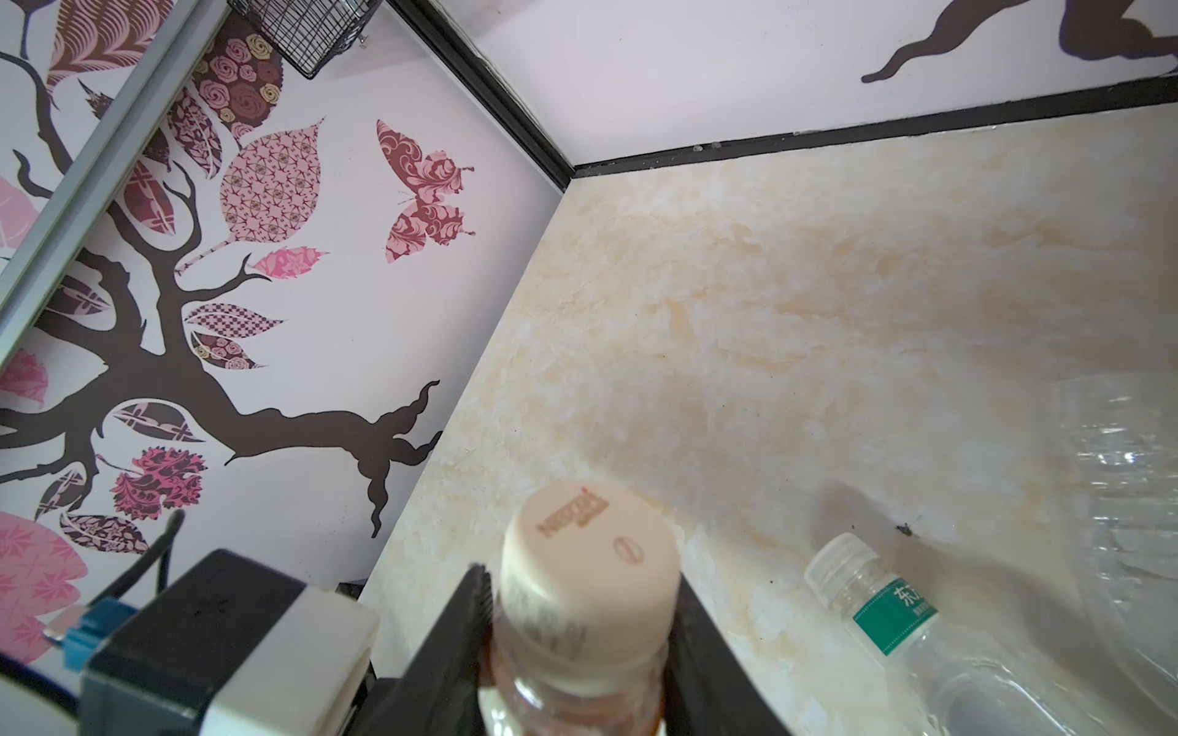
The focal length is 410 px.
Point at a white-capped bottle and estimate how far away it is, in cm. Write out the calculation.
Location: (586, 591)
Endpoints: (495, 602), (671, 625)
Span in the image = √((671 − 495)² + (625 − 602)²) = 177 px
Real span ≈ 3.0 cm
Depth = focal length × real span / span in the image = 410 × 3.0 / 177 = 6.9 cm
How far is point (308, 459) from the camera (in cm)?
58.8
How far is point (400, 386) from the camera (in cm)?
64.8
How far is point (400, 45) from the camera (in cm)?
55.3
